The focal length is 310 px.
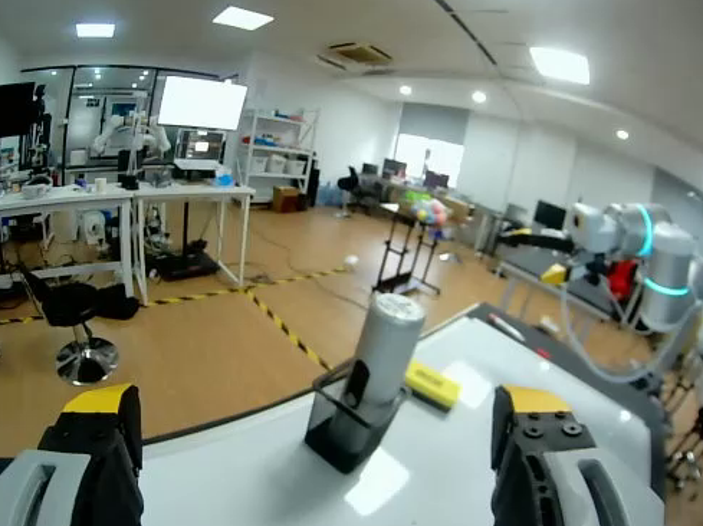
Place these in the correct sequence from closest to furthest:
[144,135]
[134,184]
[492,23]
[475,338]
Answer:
[475,338], [134,184], [492,23], [144,135]

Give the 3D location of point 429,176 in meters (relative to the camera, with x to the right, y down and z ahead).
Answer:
(1.535, -1.678, 5.648)

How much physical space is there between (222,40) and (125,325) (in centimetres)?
418.4

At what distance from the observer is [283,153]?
4.833m

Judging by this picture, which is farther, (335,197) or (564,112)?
(335,197)

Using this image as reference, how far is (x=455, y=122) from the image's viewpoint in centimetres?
512.8

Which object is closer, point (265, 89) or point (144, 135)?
point (144, 135)

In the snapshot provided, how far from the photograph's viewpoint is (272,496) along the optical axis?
0.753 feet

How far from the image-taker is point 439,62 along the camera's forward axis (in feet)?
10.835

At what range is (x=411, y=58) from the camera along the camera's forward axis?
11.154 ft

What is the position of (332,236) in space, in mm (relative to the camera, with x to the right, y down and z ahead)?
(-242, -346, 3964)

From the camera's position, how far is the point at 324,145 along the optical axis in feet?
17.676

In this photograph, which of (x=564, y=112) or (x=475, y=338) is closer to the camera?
(x=475, y=338)

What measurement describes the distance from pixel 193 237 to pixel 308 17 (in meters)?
2.817

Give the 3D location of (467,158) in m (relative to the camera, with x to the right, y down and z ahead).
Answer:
(2.189, -1.902, 5.130)

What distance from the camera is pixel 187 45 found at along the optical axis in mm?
3377

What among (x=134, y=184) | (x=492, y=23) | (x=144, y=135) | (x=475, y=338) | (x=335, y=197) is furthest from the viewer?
(x=335, y=197)

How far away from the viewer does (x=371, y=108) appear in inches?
226.26

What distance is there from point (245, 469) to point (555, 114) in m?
5.060

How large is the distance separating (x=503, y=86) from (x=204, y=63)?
5.008 meters

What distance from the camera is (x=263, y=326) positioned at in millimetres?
1799

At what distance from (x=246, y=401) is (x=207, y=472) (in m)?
1.117

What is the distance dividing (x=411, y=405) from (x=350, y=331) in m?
1.611
